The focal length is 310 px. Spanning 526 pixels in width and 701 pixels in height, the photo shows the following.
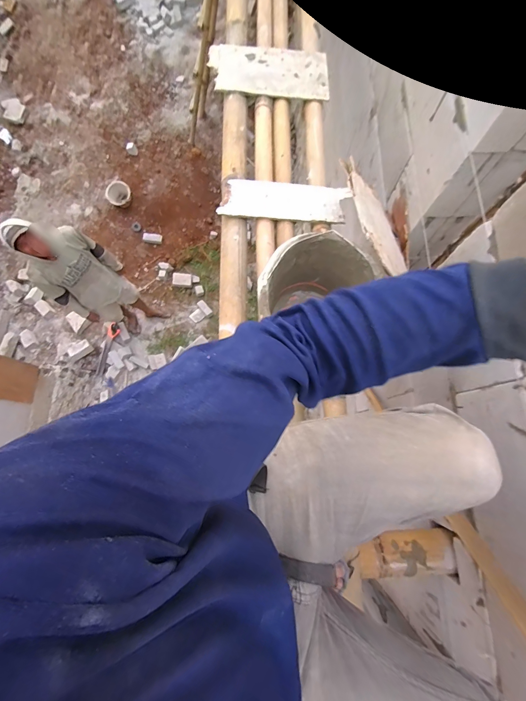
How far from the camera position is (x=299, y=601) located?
0.40 metres

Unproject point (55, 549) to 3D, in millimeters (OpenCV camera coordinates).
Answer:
(-68, 66, 104)

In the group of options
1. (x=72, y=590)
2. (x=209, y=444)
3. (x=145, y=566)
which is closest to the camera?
(x=72, y=590)

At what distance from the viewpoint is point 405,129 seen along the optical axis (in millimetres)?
908

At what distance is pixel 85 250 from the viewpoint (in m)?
2.16

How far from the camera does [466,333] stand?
210mm

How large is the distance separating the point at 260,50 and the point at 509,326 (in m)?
1.29

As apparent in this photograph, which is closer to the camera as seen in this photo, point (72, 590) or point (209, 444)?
point (72, 590)

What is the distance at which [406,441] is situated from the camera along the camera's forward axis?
16.93 inches

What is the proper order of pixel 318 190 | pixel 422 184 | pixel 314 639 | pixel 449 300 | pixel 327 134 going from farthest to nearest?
pixel 327 134 → pixel 318 190 → pixel 422 184 → pixel 314 639 → pixel 449 300

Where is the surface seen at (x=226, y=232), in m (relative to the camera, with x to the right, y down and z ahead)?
(-0.103, -0.335, 0.890)

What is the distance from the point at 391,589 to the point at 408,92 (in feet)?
4.94

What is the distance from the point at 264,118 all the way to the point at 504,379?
39.11 inches

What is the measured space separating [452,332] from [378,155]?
1187 millimetres

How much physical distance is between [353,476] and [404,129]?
0.99 meters

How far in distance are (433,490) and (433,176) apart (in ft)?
2.40

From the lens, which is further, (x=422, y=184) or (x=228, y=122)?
(x=228, y=122)

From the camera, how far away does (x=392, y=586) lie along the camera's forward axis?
1.01m

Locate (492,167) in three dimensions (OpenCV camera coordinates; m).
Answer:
(0.486, -0.387, 0.667)

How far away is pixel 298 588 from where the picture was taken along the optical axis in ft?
1.32

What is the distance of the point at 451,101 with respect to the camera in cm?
68.3

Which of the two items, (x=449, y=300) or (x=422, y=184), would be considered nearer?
(x=449, y=300)

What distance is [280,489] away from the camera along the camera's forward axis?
453mm
